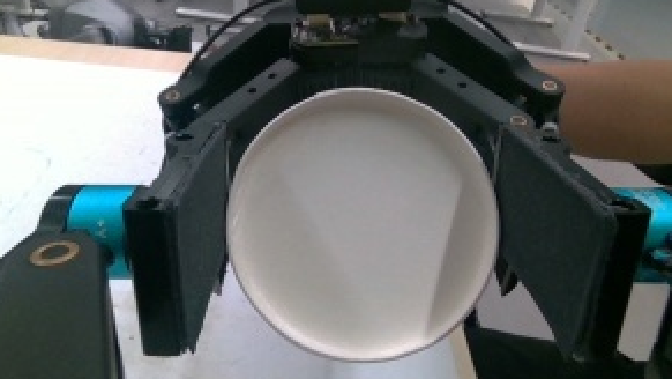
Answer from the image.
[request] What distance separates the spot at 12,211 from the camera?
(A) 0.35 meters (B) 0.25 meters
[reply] (A) 0.35 meters
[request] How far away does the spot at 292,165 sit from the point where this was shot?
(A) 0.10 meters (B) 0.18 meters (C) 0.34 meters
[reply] (A) 0.10 meters
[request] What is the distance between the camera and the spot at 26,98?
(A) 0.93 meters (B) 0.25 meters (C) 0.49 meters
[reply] (C) 0.49 meters
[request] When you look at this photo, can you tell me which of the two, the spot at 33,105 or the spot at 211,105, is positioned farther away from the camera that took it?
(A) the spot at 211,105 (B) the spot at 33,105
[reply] (B) the spot at 33,105
